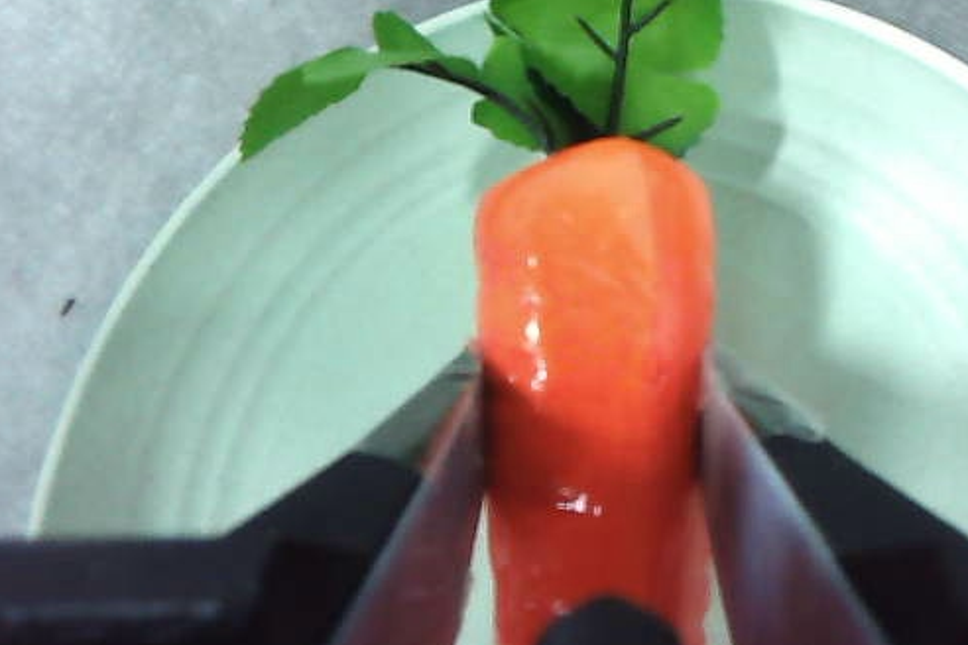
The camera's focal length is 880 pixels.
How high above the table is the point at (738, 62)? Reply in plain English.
It's 16 millimetres up.
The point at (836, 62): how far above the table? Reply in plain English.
Its height is 18 millimetres.
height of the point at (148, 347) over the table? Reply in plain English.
Its height is 18 millimetres.
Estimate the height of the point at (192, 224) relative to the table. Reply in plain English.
Its height is 23 millimetres.
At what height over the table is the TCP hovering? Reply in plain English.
I'd estimate 39 millimetres.
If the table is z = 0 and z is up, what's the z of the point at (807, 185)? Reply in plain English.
It's 0 millimetres up.
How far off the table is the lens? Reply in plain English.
The camera is at 167 millimetres.
